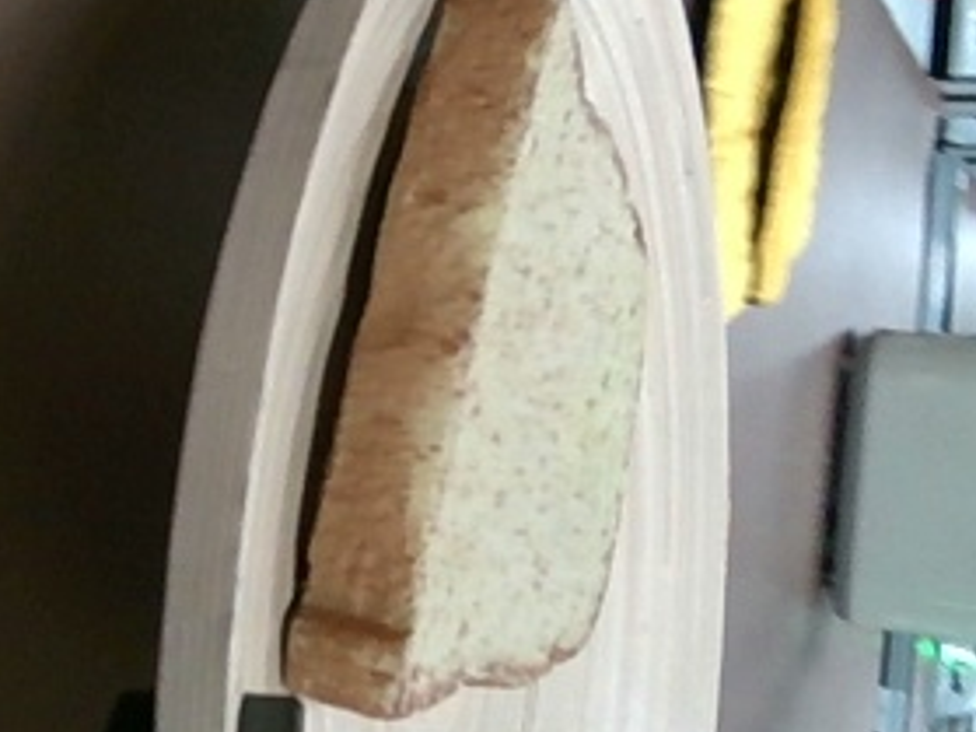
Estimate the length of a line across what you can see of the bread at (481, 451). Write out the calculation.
Actual size ≈ 10.7 cm
Edges: (422, 709), (577, 37)
Size in the image = √((577 - 422)² + (709 - 37)²) = 690 px
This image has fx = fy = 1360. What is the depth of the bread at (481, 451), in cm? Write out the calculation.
Distance = focal length · actual size / size in the image = 1360 · 10.7 / 690 = 21.1 cm
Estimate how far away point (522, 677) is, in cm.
24.2
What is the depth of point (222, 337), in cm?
15.0
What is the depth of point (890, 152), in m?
1.299
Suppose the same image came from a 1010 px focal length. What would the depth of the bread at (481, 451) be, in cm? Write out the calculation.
Distance = focal length · actual size / size in the image = 1010 · 10.7 / 690 = 15.7 cm
